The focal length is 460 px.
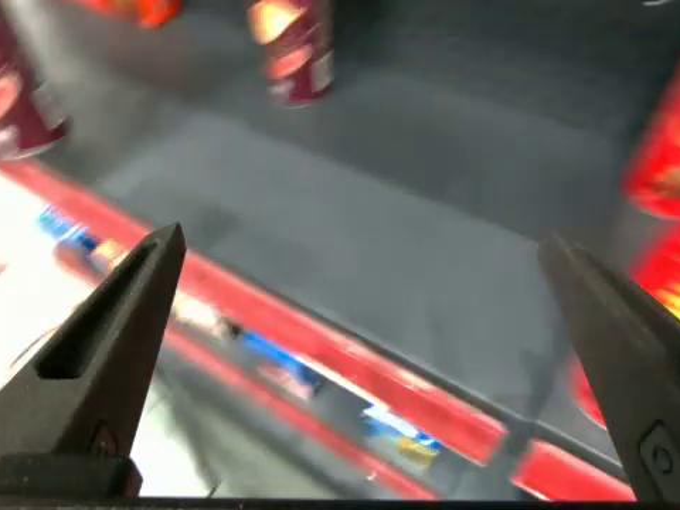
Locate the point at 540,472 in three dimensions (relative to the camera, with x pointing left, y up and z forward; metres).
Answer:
(-0.128, -0.139, 0.299)

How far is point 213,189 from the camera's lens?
41.9 centimetres

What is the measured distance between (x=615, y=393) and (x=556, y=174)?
0.34 m

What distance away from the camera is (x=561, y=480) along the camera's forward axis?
11.50 inches

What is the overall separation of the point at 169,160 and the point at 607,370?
42.5 cm

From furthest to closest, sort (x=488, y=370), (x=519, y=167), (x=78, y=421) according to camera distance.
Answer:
1. (x=519, y=167)
2. (x=488, y=370)
3. (x=78, y=421)

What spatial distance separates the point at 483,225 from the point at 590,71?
0.19m

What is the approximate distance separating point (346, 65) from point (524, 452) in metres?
0.40

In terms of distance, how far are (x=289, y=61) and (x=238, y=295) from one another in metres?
0.23

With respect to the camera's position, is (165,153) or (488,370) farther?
(165,153)

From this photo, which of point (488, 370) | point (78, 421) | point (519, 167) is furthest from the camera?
point (519, 167)

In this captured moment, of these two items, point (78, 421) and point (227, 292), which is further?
point (227, 292)

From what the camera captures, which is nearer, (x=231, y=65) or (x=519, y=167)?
(x=519, y=167)

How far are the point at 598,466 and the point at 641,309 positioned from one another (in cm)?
24.3

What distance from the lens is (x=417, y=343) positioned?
0.33m

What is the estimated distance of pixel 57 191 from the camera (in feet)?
1.49

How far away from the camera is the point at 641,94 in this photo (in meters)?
0.42

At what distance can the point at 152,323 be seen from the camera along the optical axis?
0.326ft

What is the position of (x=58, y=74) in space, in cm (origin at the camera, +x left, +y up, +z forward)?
(33.0, 21.2, 53.5)

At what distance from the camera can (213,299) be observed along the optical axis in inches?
15.38

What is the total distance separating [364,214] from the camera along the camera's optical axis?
15.38 inches

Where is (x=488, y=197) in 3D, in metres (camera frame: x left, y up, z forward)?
(-0.123, 0.048, 0.390)

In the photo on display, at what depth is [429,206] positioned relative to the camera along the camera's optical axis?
390 mm
